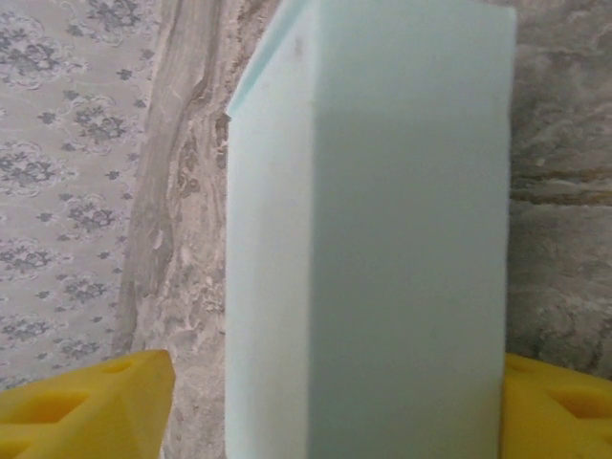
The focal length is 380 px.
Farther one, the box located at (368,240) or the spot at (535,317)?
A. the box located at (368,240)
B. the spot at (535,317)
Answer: B
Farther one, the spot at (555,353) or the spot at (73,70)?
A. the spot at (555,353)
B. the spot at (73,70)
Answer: B
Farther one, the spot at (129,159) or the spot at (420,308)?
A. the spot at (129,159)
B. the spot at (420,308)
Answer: A
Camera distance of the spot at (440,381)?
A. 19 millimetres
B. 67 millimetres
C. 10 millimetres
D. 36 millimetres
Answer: B
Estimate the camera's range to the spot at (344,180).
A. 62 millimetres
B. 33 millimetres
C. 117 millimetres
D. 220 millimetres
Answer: A
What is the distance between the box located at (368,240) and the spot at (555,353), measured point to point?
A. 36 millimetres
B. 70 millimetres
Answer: B
